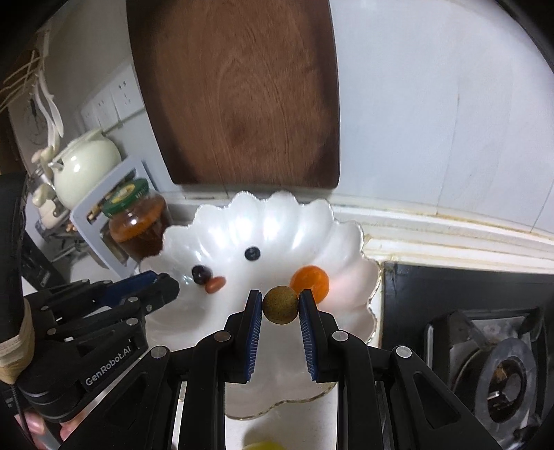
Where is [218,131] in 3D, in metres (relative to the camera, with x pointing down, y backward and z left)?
(-0.134, -0.236, 0.077)

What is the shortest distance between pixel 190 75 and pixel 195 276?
0.860 feet

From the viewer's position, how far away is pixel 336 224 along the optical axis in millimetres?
261

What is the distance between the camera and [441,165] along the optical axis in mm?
205

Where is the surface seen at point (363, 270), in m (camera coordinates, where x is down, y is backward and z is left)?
(0.034, -0.211, -0.087)

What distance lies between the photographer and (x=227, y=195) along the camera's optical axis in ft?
1.174

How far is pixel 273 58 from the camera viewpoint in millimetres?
157

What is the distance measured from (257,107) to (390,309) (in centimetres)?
27.9

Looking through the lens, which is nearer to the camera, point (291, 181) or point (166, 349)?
point (166, 349)

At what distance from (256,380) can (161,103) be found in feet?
1.186

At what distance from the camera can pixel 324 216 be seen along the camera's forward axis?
0.903ft

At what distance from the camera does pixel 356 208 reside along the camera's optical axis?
299 mm

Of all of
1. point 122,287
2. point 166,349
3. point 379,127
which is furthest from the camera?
point 379,127

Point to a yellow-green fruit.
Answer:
[265,445]

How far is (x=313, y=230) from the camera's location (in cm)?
29.0

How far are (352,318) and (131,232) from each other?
29.3 cm

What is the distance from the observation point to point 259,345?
0.216 meters

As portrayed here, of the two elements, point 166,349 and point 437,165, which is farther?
point 437,165
